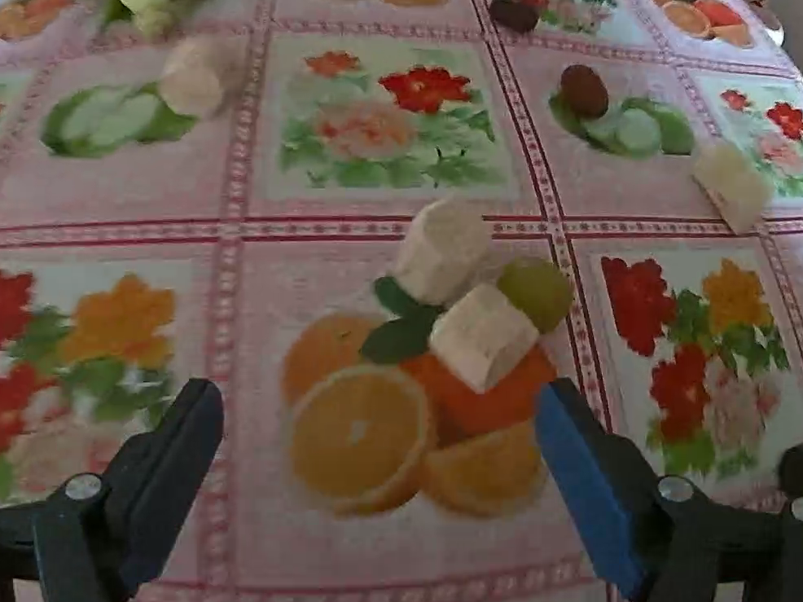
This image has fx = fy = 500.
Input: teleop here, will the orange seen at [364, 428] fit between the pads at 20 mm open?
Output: No
